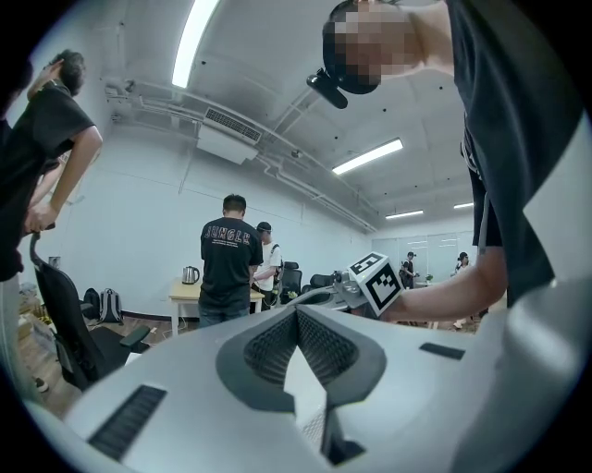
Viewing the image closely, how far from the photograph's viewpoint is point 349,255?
485.1cm

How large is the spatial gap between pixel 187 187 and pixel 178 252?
1135 millimetres

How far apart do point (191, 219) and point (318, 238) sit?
3.092 meters

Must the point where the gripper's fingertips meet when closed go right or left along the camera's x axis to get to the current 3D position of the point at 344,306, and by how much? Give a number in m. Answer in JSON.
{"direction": "right", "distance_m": 0.068}

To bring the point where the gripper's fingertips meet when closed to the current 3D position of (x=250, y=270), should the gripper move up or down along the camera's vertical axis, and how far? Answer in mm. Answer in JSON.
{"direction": "down", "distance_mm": 195}

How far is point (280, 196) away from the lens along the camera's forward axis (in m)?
3.268

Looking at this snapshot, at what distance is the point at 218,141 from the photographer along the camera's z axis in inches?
72.29

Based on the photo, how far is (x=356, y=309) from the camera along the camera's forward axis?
190mm

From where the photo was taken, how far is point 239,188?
263.1 cm

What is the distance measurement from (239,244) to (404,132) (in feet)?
11.693

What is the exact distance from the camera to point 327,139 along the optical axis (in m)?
2.571

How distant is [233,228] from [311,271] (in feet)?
10.012

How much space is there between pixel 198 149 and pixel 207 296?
9.016ft

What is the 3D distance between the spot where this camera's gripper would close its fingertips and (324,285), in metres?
1.629

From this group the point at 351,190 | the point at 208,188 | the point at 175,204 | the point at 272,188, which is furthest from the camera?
the point at 351,190

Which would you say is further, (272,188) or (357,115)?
(272,188)

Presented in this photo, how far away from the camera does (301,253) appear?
11.436 ft

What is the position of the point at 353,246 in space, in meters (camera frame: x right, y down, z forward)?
(2.226, 0.370, 5.098)

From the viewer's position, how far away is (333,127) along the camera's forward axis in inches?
89.82

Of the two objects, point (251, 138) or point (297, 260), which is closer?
point (251, 138)

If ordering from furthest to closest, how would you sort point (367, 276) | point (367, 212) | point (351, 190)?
point (367, 212) → point (351, 190) → point (367, 276)

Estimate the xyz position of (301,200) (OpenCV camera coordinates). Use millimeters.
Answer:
(143, -964, 3673)

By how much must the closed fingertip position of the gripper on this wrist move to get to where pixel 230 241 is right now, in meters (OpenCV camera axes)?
(-0.419, -0.022, 0.723)

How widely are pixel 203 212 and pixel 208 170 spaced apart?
2.705ft

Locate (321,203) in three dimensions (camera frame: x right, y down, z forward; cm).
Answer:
(72.2, -92.9, 381.6)

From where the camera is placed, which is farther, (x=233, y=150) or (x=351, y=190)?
(x=351, y=190)

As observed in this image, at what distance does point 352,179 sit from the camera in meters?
3.878
